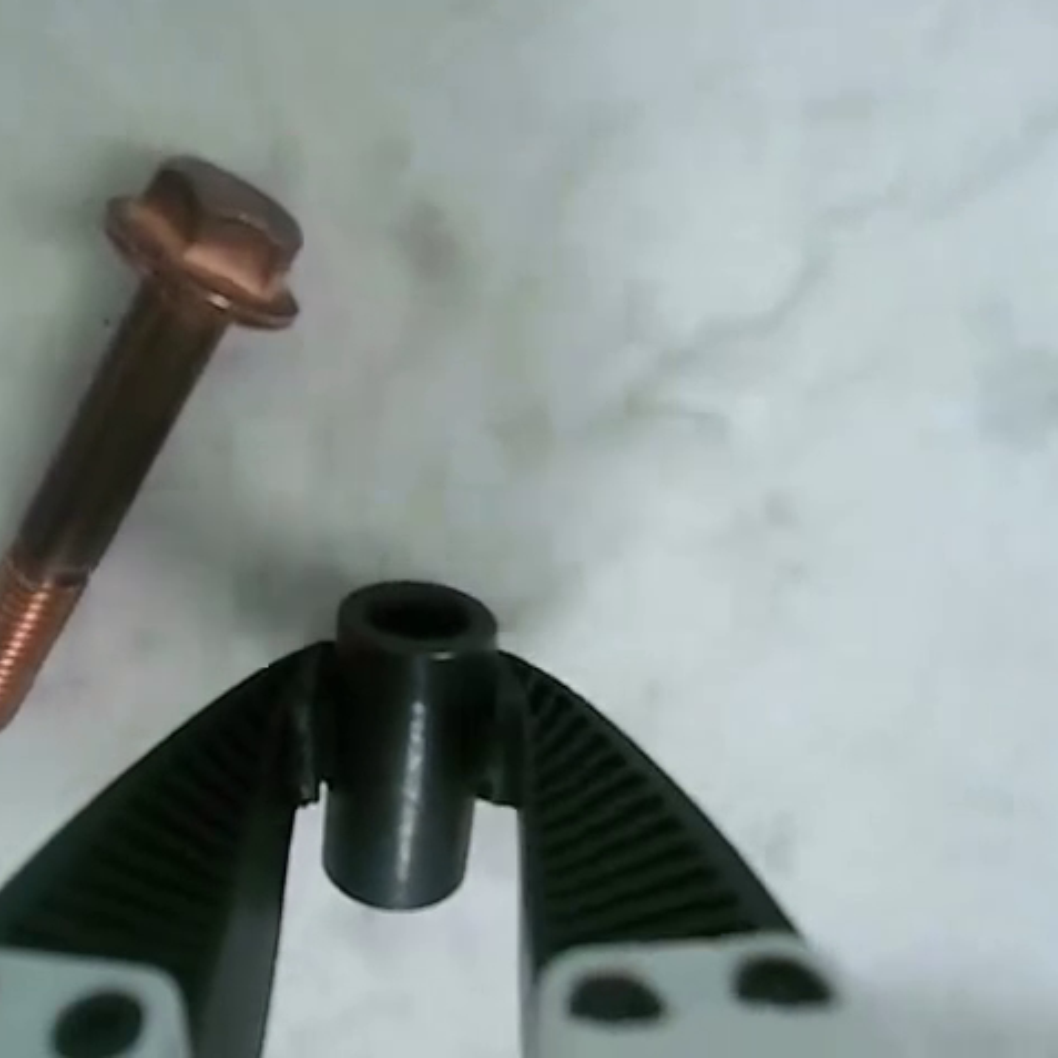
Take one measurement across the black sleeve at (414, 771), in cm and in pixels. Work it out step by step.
Physical size ≈ 4.1 cm
Edge pixels: (386, 907), (453, 591)
Apparent size = √((453 − 386)² + (907 − 591)²) = 323 px
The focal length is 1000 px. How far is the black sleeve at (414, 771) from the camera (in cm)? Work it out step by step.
Depth = focal length × physical size ÷ apparent size = 1000 × 4.1 ÷ 323 = 12.7 cm
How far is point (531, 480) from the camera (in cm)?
11.8
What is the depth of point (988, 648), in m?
0.129
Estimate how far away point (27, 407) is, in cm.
11.4
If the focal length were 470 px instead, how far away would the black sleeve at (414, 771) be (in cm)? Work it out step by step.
Depth = focal length × physical size ÷ apparent size = 470 × 4.1 ÷ 323 = 6.0 cm
